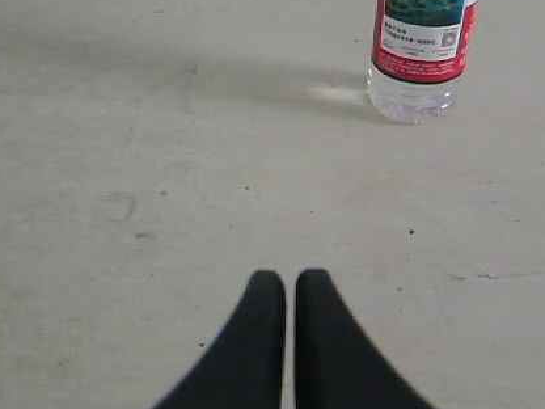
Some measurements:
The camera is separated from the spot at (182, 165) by forty-one centimetres.
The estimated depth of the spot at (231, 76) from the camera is forty-nine centimetres.
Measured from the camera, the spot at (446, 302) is thirty-three centimetres away.
